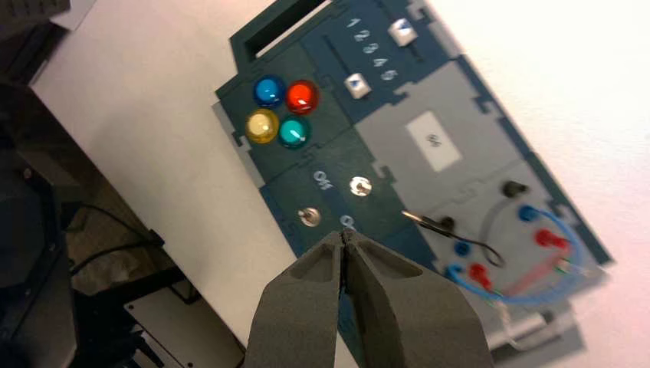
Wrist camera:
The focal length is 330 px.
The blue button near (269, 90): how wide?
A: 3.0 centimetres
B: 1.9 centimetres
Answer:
A
